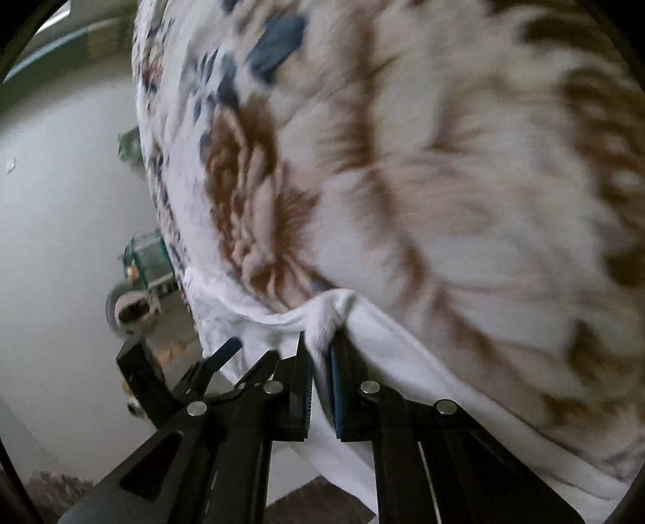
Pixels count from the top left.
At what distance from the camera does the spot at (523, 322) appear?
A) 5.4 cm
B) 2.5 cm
A)
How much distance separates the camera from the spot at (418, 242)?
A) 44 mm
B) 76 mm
B)
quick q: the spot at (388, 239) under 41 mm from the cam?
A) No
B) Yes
A)
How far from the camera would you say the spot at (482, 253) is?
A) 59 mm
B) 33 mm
A)
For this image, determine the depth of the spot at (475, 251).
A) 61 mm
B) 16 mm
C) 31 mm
A)
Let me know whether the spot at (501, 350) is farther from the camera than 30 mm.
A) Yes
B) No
A)
